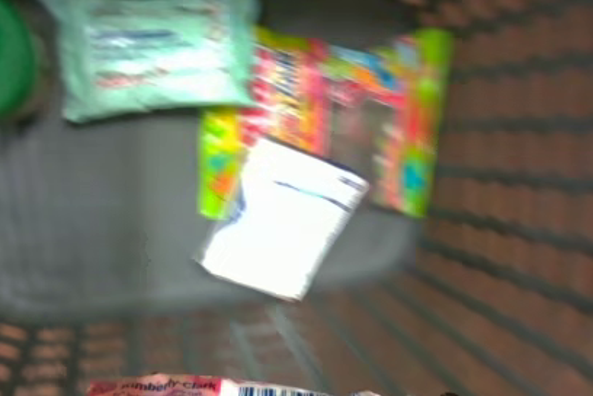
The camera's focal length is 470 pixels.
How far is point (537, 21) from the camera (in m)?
0.288
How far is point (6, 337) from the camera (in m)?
0.309
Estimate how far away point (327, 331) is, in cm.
35.0
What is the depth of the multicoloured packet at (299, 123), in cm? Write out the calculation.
True size ≈ 18.4 cm
Opposite edges: (202, 123), (435, 123)
Size in the image = 435 − 202 = 233 px
Depth = focal length × true size / size in the image = 470 × 18.4 / 233 = 37.1 cm
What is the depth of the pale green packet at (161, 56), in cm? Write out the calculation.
True size ≈ 12.0 cm
Opposite edges: (60, 56), (252, 56)
Size in the image = 252 − 60 = 192 px
Depth = focal length × true size / size in the image = 470 × 12.0 / 192 = 29.4 cm
